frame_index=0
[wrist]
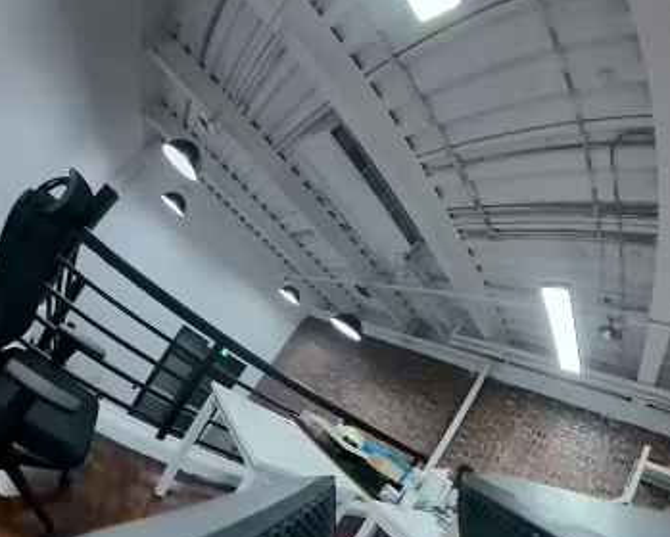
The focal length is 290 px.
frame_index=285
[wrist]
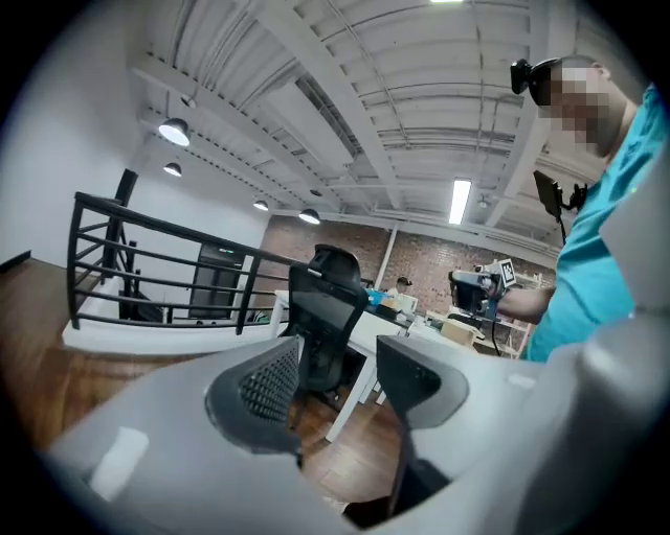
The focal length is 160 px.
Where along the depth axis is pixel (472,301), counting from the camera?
approximately 12.7 inches

